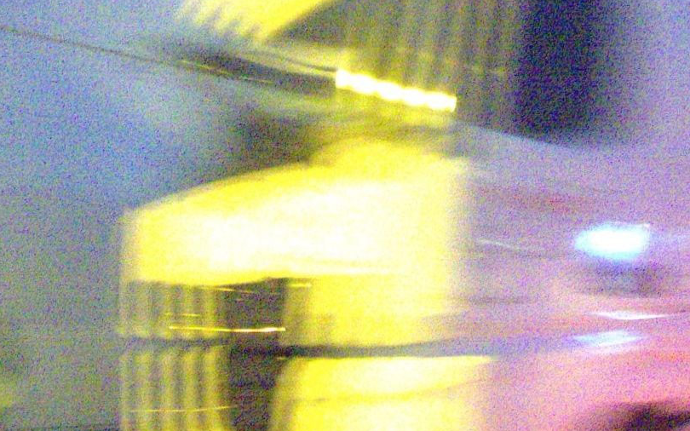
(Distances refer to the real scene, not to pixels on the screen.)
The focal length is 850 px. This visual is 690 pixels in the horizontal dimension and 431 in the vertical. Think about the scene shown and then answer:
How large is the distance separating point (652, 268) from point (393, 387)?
142cm

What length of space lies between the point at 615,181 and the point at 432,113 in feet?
3.30

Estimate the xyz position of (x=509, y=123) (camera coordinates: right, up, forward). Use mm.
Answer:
(642, 340, 3287)

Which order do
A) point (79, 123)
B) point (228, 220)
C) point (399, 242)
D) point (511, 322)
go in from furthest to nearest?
point (79, 123) → point (228, 220) → point (511, 322) → point (399, 242)

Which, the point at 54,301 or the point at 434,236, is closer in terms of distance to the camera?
the point at 434,236

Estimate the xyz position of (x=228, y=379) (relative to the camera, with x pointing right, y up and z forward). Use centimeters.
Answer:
(-56, -77, 410)

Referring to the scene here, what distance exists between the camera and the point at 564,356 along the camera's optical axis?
11.2 feet

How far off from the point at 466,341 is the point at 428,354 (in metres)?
0.23

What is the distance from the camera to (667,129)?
389 cm

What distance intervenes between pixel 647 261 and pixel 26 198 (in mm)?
6690

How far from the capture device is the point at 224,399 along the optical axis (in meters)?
4.07

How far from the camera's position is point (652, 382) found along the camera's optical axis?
12.0 feet

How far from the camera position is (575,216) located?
3.52 metres

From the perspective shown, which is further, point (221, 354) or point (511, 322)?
point (221, 354)

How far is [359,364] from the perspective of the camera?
10.6 feet

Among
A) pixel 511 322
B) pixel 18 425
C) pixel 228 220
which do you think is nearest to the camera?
pixel 511 322

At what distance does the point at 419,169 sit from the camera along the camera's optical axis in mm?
3176

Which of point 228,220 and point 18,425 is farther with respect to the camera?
point 18,425

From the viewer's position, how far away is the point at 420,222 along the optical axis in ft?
10.3

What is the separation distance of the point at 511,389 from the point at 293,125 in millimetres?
1447

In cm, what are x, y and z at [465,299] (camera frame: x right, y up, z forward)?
(47, -31, 321)

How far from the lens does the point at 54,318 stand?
28.6ft

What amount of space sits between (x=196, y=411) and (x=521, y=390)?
1843 mm
